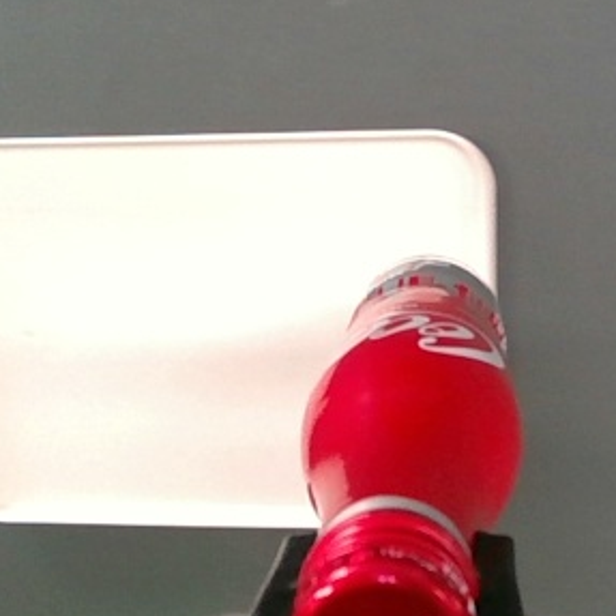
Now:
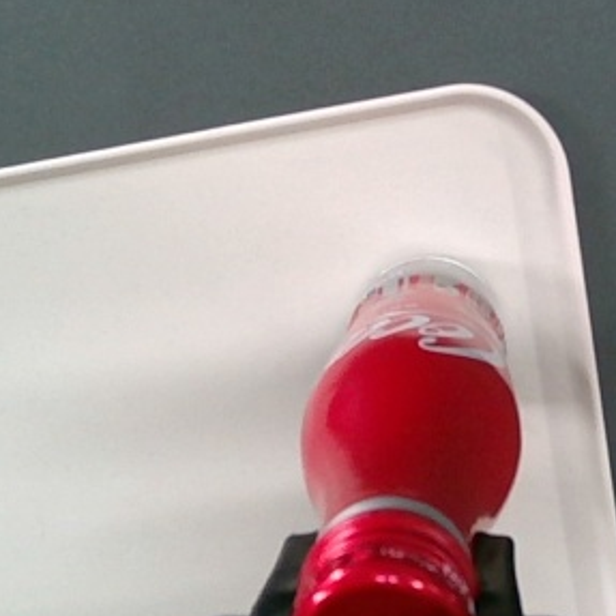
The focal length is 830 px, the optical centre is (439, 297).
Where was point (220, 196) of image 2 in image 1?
[275, 174]
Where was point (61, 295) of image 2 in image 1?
[171, 218]
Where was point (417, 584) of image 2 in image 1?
moved
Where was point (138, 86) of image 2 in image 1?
[237, 105]
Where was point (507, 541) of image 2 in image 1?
on the gripper
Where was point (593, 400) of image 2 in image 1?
hidden
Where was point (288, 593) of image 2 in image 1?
on the gripper
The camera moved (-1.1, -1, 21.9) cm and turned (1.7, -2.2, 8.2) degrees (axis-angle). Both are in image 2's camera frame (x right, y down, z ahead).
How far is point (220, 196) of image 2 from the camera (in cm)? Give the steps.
In image 1: (275, 174)
Lens distortion: small
Without the rotation = (275, 174) rotated by (-1.7, 2.2, -8.2) degrees = (294, 222)
Parallax in x = 294 − 220 = 74 px
Pixels from centre = 294 − 439 = -145 px
Depth = (focal length × move right − pixels from centre × move ahead) ÷ parallax = (830 × (-1.1) − (-145) × 21.9) ÷ 74 = (-913 − (-3175.5)) ÷ 74 = 2262.5 ÷ 74 = 30.6 cm
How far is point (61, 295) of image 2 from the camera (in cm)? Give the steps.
In image 1: (171, 218)
Lens distortion: small
Without the rotation = (171, 218) rotated by (-1.7, 2.2, -8.2) degrees = (199, 280)
Parallax in x = 199 − 61 = 138 px
Pixels from centre = 199 − 439 = -240 px
Depth = (focal length × move right − pixels from centre × move ahead) ÷ parallax = (830 × (-1.1) − (-240) × 21.9) ÷ 138 = (-913 − (-5256)) ÷ 138 = 4343 ÷ 138 = 31.5 cm
